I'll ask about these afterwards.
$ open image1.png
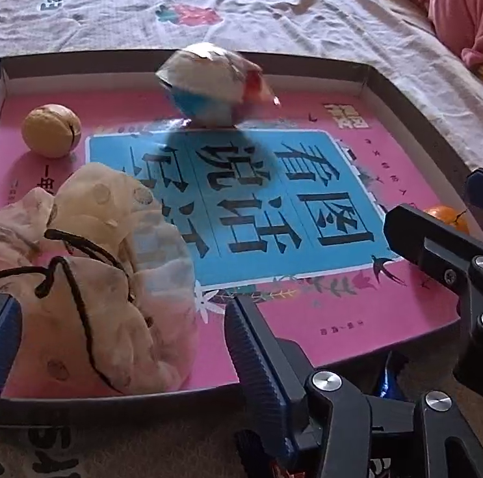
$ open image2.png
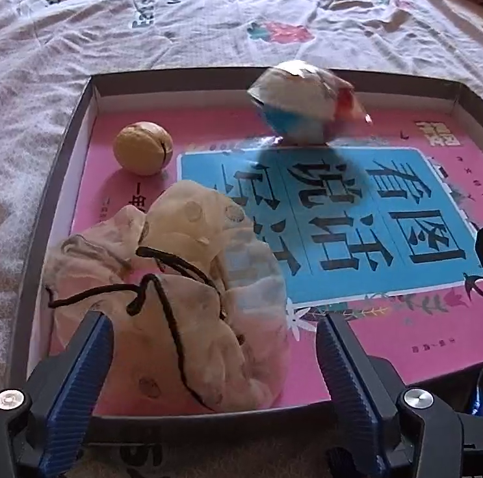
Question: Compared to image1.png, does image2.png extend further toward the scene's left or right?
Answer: left

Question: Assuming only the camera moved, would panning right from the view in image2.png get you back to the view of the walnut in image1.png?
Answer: yes

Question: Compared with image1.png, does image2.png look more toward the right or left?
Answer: left

